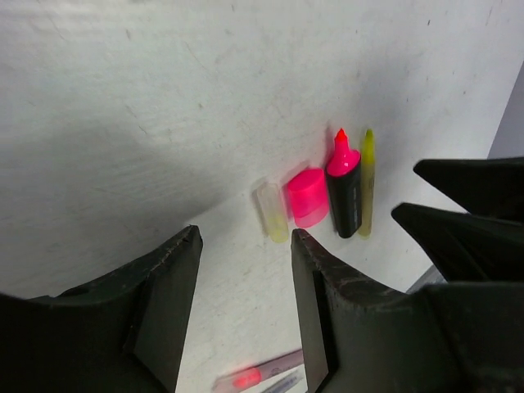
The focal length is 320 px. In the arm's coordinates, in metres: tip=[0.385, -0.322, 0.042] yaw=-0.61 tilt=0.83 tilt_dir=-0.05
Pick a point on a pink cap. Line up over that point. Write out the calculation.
Pink cap: pixel (306, 187)
Where the gripper would land: (214, 216)
Gap right in the picture ≈ 0.057 m
Gap up in the picture ≈ 0.003 m
Picture right, in the arm's axes = (cos(yaw), sin(yaw)) = (cos(-0.61), sin(-0.61)) = (0.820, -0.573)
Picture up, in the arm's axes = (-sin(yaw), cos(yaw)) = (0.573, 0.820)
Move = gap right × picture right + gap up × picture up = 0.057 × (0.820, -0.573) + 0.003 × (0.573, 0.820) = (0.048, -0.030) m
New position = tip + move = (0.385, -0.322) + (0.048, -0.030) = (0.433, -0.352) m
Length of the move = √(0.048² + (-0.030)²) = 0.057 m
Lined up to begin with (within 0.02 m)? 0.057 ≥ 0.02, so no
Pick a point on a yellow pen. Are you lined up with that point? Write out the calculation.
Yellow pen: pixel (368, 145)
Where the gripper would land: (214, 216)
Gap right in the picture ≈ 0.128 m
Gap up in the picture ≈ 0.012 m
Picture right, in the arm's axes = (cos(yaw), sin(yaw)) = (cos(-0.61), sin(-0.61)) = (0.820, -0.573)
Picture up, in the arm's axes = (-sin(yaw), cos(yaw)) = (0.573, 0.820)
Move = gap right × picture right + gap up × picture up = 0.128 × (0.820, -0.573) + 0.012 × (0.573, 0.820) = (0.112, -0.064) m
New position = tip + move = (0.385, -0.322) + (0.112, -0.064) = (0.497, -0.386) m
Length of the move = √(0.112² + (-0.064)²) = 0.129 m
Lined up (within 0.02 m)? 0.129 ≥ 0.02, so no
